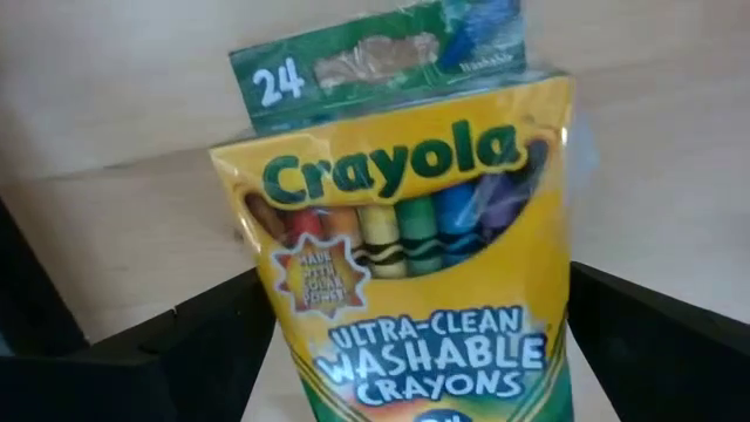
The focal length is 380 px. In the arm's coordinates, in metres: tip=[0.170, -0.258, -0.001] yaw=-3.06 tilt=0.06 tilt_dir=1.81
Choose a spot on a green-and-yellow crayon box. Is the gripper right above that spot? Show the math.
Green-and-yellow crayon box: pixel (410, 270)
Spot straight below the gripper: (413, 281)
Error right in the picture ~ -0.003 m
Error up in the picture ~ 0.018 m
Picture right, in the arm's axes = (cos(yaw), sin(yaw)) = (cos(-3.06), sin(-3.06)) = (-0.997, -0.082)
Picture up, in the arm's axes = (-sin(yaw), cos(yaw)) = (0.082, -0.997)
Move = error right * picture right + error up * picture up = -0.003 * (-0.997, -0.082) + 0.018 * (0.082, -0.997) = (0.004, -0.018) m
New position = tip + move = (0.170, -0.258) + (0.004, -0.018) = (0.174, -0.276) m
Length of the move = sqrt(0.004**2 + (-0.018)**2) = 0.018 m
Lined up (within 0.02 m)? 0.018 < 0.02, so yes
